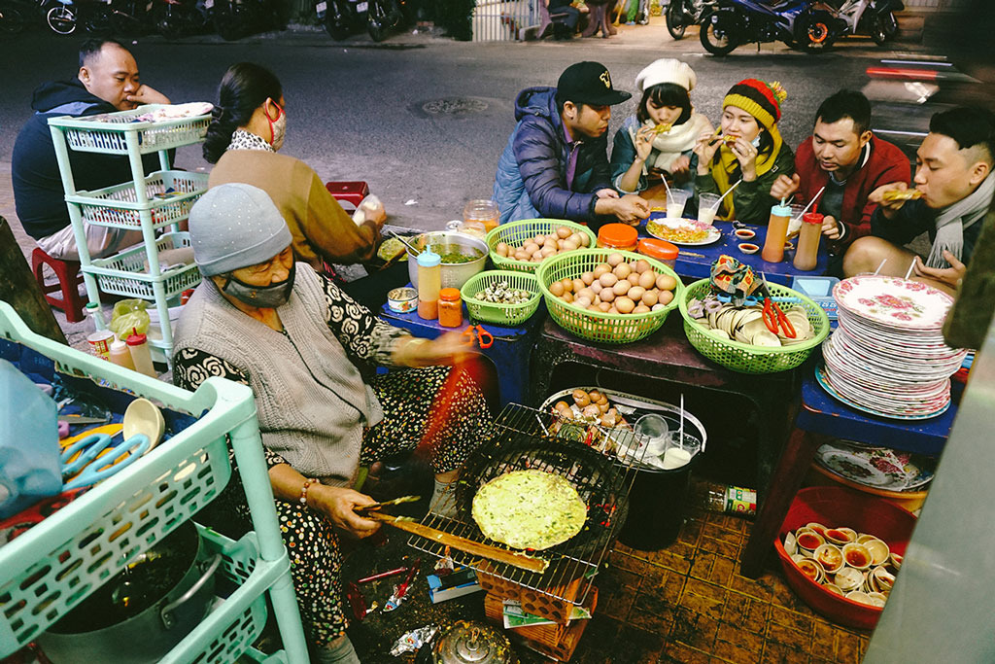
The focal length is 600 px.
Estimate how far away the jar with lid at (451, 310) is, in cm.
289.8
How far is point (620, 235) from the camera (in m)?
3.326
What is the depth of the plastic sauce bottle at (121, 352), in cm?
305.5
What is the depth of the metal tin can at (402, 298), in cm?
308.0
